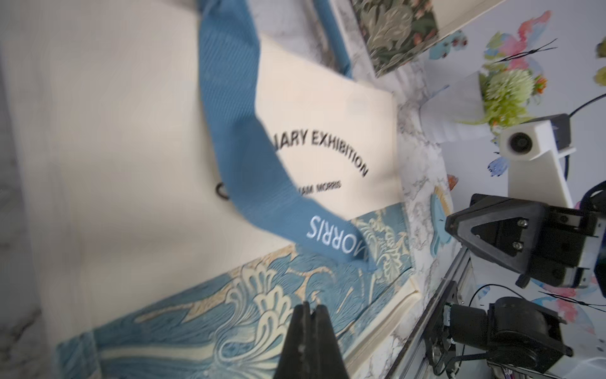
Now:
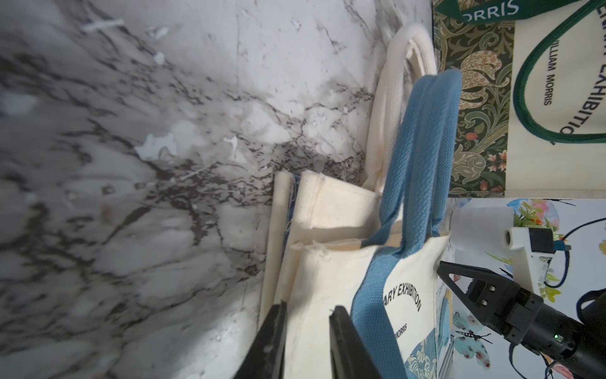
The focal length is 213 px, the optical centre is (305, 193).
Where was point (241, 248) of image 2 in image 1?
out of view
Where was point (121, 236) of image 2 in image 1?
out of view
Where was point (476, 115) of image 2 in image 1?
out of view
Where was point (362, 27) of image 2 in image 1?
out of view
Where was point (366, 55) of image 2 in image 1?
out of view
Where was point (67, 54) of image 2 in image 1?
out of view
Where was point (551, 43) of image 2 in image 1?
out of view
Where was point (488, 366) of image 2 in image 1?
hidden
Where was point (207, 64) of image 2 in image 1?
out of view
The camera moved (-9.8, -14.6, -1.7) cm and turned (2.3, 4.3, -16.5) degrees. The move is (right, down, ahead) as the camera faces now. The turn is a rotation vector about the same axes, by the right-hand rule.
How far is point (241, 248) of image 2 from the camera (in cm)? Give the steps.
In image 1: out of view, so can't triangulate
Depth ≈ 10.1 cm
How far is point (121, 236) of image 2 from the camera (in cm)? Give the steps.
In image 1: out of view, so can't triangulate
Depth ≈ 7.0 cm
